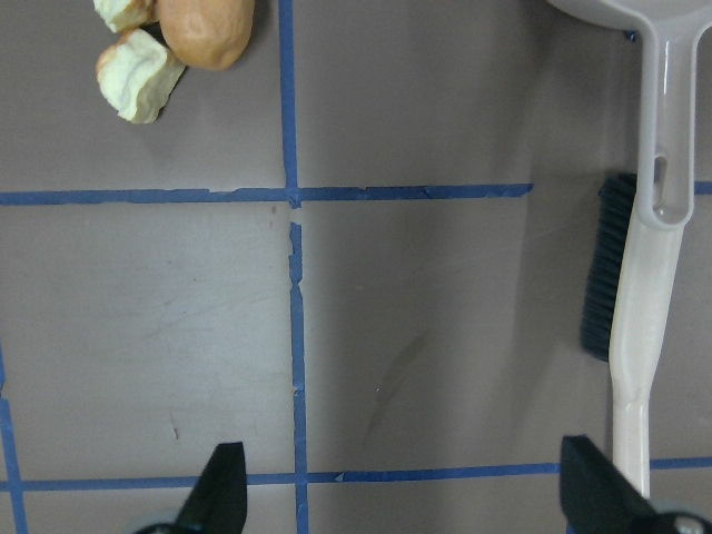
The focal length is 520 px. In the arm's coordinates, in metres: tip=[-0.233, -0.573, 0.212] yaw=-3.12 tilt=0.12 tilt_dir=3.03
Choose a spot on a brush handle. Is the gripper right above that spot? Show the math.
Brush handle: pixel (651, 253)
Spot straight below the gripper: (340, 306)
Error right in the picture ≈ 0.223 m
Error up in the picture ≈ 0.038 m
Picture right, in the arm's axes = (cos(yaw), sin(yaw)) = (cos(-3.12), sin(-3.12)) = (-1.000, -0.022)
Picture up, in the arm's axes = (-sin(yaw), cos(yaw)) = (0.022, -1.000)
Move = error right × picture right + error up × picture up = 0.223 × (-1.000, -0.022) + 0.038 × (0.022, -1.000) = (-0.222, -0.043) m
New position = tip + move = (-0.233, -0.573) + (-0.222, -0.043) = (-0.455, -0.616) m
Distance to move = √((-0.222)² + (-0.043)²) = 0.226 m
Lined up (within 0.02 m)? 0.226 ≥ 0.02, so no
